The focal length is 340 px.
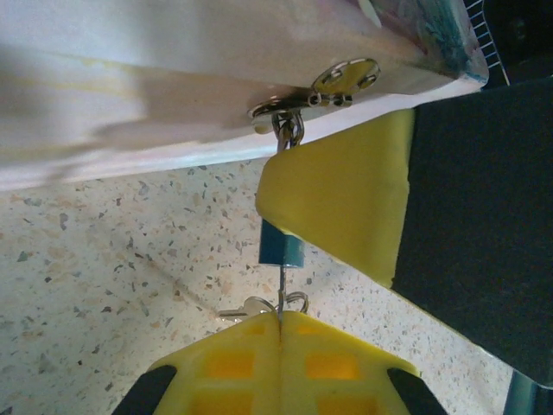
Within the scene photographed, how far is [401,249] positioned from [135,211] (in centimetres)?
8.8

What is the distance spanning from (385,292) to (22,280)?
0.180 metres

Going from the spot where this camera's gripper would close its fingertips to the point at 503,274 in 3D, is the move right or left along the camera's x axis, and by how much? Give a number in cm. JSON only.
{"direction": "right", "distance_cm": 3.9}

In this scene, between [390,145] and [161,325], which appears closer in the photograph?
[390,145]

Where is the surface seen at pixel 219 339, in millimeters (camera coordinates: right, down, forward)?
(-12, 29, 74)

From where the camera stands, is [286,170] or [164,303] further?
[164,303]

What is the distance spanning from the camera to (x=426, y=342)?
0.731ft

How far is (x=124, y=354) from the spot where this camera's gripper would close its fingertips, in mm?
49

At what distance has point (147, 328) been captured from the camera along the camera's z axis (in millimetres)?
107

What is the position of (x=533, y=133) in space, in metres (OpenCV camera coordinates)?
(0.046, -0.013, 0.060)

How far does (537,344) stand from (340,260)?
0.118 feet

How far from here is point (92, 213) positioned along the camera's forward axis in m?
0.105

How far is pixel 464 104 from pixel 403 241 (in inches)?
1.12

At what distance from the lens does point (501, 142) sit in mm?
61

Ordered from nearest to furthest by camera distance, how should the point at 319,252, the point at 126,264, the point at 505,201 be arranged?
1. the point at 505,201
2. the point at 126,264
3. the point at 319,252

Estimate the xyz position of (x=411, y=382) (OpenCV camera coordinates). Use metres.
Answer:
(0.024, 0.031, 0.058)

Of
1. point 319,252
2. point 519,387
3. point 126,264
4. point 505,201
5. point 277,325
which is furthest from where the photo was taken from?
point 519,387

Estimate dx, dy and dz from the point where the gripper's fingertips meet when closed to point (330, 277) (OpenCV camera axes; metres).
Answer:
(0.027, 0.002, 0.081)

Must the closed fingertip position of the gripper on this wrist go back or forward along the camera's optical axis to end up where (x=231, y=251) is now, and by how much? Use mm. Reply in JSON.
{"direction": "forward", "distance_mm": 43}

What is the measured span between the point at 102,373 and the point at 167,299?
0.028 meters

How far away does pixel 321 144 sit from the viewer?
0.075 m

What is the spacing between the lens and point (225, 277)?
5.17 inches

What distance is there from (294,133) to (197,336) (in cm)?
7.8

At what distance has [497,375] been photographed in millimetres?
289

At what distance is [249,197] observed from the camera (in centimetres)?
15.0

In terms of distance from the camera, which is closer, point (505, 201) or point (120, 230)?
point (505, 201)

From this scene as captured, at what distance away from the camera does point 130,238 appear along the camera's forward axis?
111 mm
